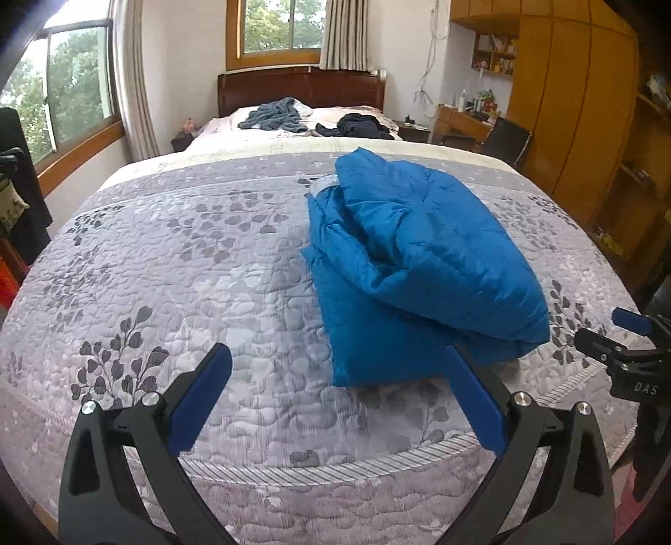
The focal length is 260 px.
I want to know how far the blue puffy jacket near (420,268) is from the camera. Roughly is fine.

13 cm.

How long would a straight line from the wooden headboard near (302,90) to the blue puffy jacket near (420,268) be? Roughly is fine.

284 cm

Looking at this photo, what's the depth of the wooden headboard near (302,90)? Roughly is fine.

It's about 217 cm away.

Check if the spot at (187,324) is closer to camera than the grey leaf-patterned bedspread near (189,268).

yes

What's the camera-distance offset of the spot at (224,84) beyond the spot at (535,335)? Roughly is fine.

Just about 178 cm.

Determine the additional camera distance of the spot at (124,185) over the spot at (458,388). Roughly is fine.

The spot at (124,185) is farther by 40 cm.

